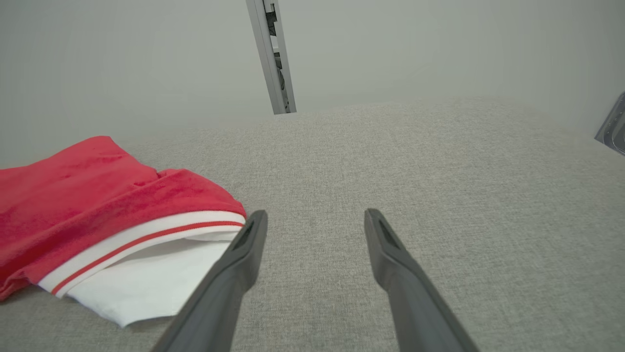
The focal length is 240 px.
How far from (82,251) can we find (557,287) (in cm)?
31.0

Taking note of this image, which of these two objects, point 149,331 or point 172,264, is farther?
point 172,264

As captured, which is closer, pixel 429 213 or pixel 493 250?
pixel 493 250

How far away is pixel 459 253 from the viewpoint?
16.0 centimetres

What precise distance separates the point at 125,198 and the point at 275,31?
56.9 centimetres

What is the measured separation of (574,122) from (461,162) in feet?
2.716

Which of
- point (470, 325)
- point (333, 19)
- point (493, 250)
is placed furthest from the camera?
point (333, 19)

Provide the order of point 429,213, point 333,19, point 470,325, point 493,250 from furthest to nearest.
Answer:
point 333,19, point 429,213, point 493,250, point 470,325

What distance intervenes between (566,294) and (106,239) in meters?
0.300

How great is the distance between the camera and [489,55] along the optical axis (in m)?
0.596

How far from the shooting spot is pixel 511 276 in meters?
0.145

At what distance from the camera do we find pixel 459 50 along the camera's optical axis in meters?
0.590

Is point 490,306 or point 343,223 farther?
point 343,223

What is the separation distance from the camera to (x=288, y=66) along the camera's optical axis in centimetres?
62.2

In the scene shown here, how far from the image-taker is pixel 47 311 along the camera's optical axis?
0.159m

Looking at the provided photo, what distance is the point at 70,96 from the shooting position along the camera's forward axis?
633 mm

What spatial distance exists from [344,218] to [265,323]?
9.2 centimetres

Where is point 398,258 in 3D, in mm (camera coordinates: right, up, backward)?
(27, -21, -78)

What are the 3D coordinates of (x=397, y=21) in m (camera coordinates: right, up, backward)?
(0.198, 0.402, -0.556)

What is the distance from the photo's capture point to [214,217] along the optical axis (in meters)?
0.176

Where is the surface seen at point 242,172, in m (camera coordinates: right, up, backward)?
(-0.074, 0.022, -0.254)

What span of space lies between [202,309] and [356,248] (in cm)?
12.4

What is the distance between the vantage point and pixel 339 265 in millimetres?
161
